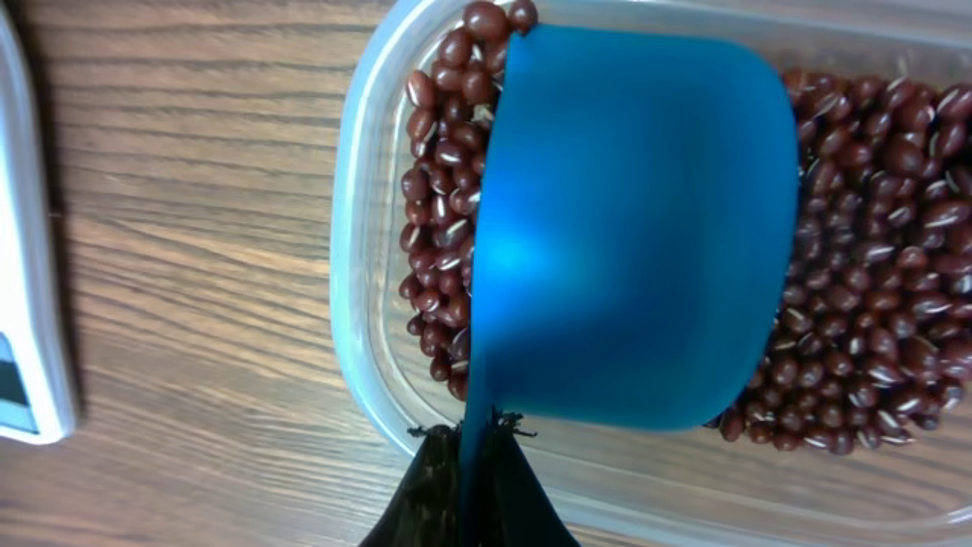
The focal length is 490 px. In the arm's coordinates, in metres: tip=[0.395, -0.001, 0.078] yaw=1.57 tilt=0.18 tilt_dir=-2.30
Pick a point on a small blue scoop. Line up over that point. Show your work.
Small blue scoop: pixel (640, 202)
Where the gripper would land: (515, 297)
Gap right in the image ≈ 0.029 m
Gap up in the image ≈ 0.045 m
Image right, in the arm's axes = (cos(yaw), sin(yaw)) = (cos(1.57), sin(1.57)) = (0.001, 1.000)
Image up, in the arm's axes = (-sin(yaw), cos(yaw)) = (-1.000, 0.001)
Move = gap right * image right + gap up * image up = 0.029 * (0.001, 1.000) + 0.045 * (-1.000, 0.001) = (-0.045, 0.029) m
New position = tip + move = (0.395, -0.001) + (-0.045, 0.029) = (0.350, 0.028) m
Length of the move = sqrt((-0.045)^2 + 0.029^2) = 0.054 m
Lined up to begin with (within 0.02 m)? 0.054 >= 0.02, so no
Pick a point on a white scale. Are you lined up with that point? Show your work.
White scale: pixel (38, 401)
Where the gripper would land: (515, 297)
Gap right in the image ≈ -0.197 m
Gap up in the image ≈ -0.053 m
Image right, in the arm's axes = (cos(yaw), sin(yaw)) = (cos(1.57), sin(1.57)) = (0.001, 1.000)
Image up, in the arm's axes = (-sin(yaw), cos(yaw)) = (-1.000, 0.001)
Move = gap right * image right + gap up * image up = -0.197 * (0.001, 1.000) + (-0.053) * (-1.000, 0.001) = (0.053, -0.197) m
New position = tip + move = (0.395, -0.001) + (0.053, -0.197) = (0.448, -0.198) m
Length of the move = sqrt(0.053^2 + (-0.197)^2) = 0.204 m
Lined up (within 0.02 m)? 0.204 >= 0.02, so no
